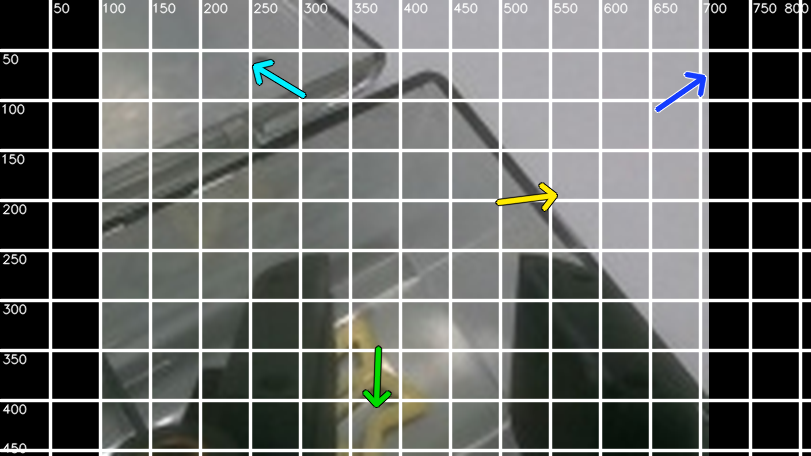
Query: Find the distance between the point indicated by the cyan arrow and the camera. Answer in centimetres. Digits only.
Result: 17.3
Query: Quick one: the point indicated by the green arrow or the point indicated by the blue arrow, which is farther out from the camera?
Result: point indicated by the blue arrow
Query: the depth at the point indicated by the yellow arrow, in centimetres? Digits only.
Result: 17.4
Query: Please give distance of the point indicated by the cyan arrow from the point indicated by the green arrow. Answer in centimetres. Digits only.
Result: 7.6
